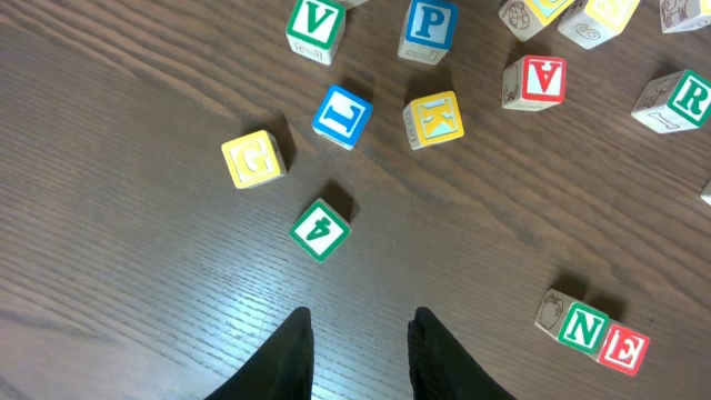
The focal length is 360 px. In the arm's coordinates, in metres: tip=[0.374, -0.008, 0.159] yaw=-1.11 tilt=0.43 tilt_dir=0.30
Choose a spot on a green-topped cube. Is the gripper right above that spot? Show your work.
Green-topped cube: at (319, 232)
Going straight down, the gripper lands at: (340, 246)
Error right in the image ≈ -0.013 m
Error up in the image ≈ 0.009 m
Image right, in the arm's axes = (cos(yaw), sin(yaw)) = (cos(-1.11), sin(-1.11)) = (0.445, -0.896)
Image up, in the arm's axes = (-sin(yaw), cos(yaw)) = (0.896, 0.445)
Move = error right · image right + error up · image up = -0.013 · (0.445, -0.896) + 0.009 · (0.896, 0.445) = (0.002, 0.016) m
Goal = tip + move = (0.374, -0.008) + (0.002, 0.016) = (0.376, 0.008) m
Length of the move = √(0.002² + 0.016²) = 0.016 m
Lined up (within 0.02 m)? 0.016 < 0.02, so yes
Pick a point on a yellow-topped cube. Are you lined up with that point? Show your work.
Yellow-topped cube: at (252, 156)
Going straight down, the gripper lands at: (340, 246)
Error right in the image ≈ -0.055 m
Error up in the image ≈ 0.058 m
Image right, in the arm's axes = (cos(yaw), sin(yaw)) = (cos(-1.11), sin(-1.11)) = (0.445, -0.896)
Image up, in the arm's axes = (-sin(yaw), cos(yaw)) = (0.896, 0.445)
Move = error right · image right + error up · image up = -0.055 · (0.445, -0.896) + 0.058 · (0.896, 0.445) = (0.027, 0.075) m
Goal = tip + move = (0.374, -0.008) + (0.027, 0.075) = (0.401, 0.067) m
Length of the move = √(0.027² + 0.075²) = 0.080 m
Lined up (within 0.02 m)? 0.080 ≥ 0.02, so no
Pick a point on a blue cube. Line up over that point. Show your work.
Blue cube: at (344, 112)
Going straight down, the gripper lands at: (340, 246)
Error right in the image ≈ 0.002 m
Error up in the image ≈ 0.085 m
Image right, in the arm's axes = (cos(yaw), sin(yaw)) = (cos(-1.11), sin(-1.11)) = (0.445, -0.896)
Image up, in the arm's axes = (-sin(yaw), cos(yaw)) = (0.896, 0.445)
Move = error right · image right + error up · image up = 0.002 · (0.445, -0.896) + 0.085 · (0.896, 0.445) = (0.077, 0.036) m
Goal = tip + move = (0.374, -0.008) + (0.077, 0.036) = (0.451, 0.028) m
Length of the move = √(0.077² + 0.036²) = 0.085 m
Lined up to begin with (within 0.02 m)? 0.085 ≥ 0.02, so no
